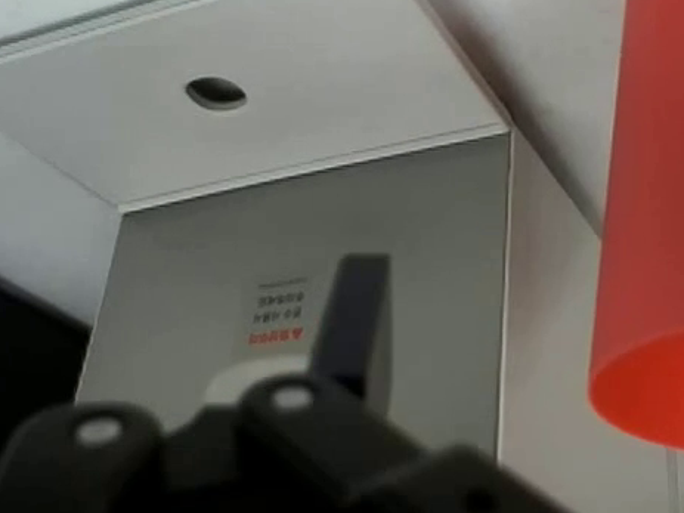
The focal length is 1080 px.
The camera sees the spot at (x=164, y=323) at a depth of 43.1 centimeters.
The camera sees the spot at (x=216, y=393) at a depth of 40.0 centimeters.
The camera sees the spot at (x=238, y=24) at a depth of 34.7 centimeters.
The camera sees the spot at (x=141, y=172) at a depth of 43.7 centimeters.
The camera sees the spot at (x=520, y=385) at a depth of 35.4 centimeters.
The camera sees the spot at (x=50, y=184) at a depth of 49.7 centimeters.
